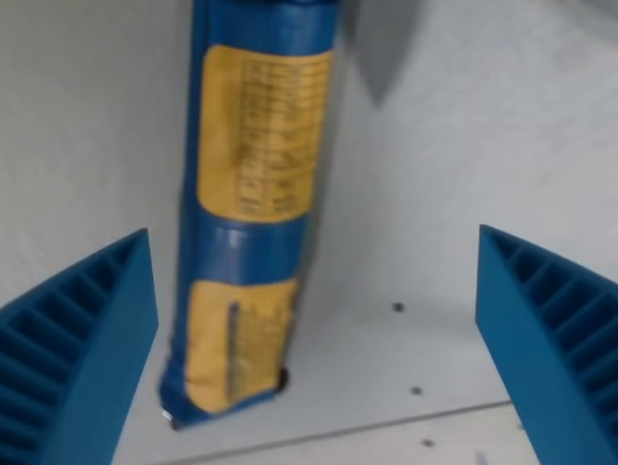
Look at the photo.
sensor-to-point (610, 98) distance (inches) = 10.0
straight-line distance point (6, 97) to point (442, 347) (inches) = 6.6
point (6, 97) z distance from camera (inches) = 9.9
